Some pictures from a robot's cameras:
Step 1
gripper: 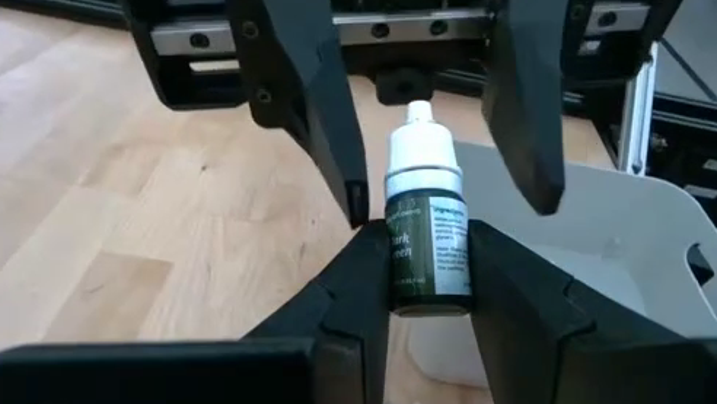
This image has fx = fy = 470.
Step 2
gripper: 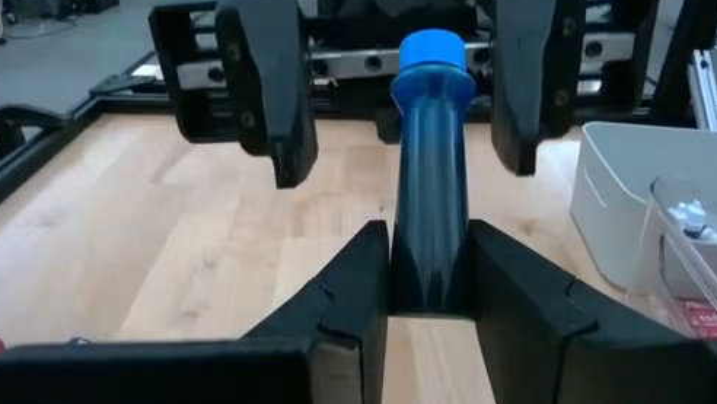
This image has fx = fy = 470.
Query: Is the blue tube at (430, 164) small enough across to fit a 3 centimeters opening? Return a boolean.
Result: true
